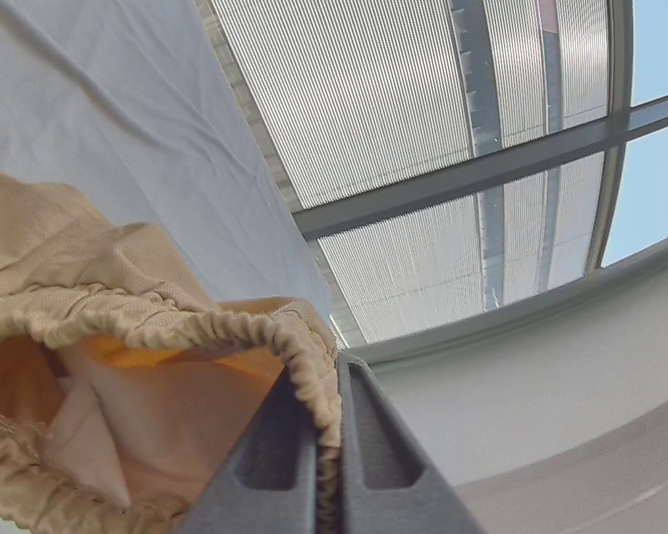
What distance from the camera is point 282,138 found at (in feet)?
4.138

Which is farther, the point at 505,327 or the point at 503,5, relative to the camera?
the point at 505,327

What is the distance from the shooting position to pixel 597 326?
1847 mm

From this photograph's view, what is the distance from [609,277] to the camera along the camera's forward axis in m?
1.825

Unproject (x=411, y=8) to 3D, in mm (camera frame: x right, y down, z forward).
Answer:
(279, -859, 925)

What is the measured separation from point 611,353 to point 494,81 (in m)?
1.718

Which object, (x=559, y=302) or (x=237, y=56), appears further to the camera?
(x=559, y=302)

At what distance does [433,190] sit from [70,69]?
133.7cm

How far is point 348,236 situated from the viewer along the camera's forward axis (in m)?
1.558

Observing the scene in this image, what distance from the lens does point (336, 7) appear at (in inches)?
35.67

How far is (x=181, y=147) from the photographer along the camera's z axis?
2.096 ft

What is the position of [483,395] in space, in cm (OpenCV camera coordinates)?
(84.1, 75.7, 187.7)

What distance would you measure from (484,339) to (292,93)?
1.749 meters

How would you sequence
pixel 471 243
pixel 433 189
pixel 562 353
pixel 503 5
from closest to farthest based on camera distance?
pixel 503 5 → pixel 433 189 → pixel 471 243 → pixel 562 353

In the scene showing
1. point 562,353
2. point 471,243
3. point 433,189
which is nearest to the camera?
point 433,189

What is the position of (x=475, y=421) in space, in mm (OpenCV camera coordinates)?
(771, 876, 1809)

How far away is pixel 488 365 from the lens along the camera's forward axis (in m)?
1.958

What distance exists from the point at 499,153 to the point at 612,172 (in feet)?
2.435

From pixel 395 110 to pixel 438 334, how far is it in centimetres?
132.6

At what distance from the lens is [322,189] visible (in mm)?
1468

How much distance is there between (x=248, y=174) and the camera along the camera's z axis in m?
1.004

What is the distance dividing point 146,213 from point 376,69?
3.184ft

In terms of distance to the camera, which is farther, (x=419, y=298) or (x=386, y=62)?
(x=419, y=298)
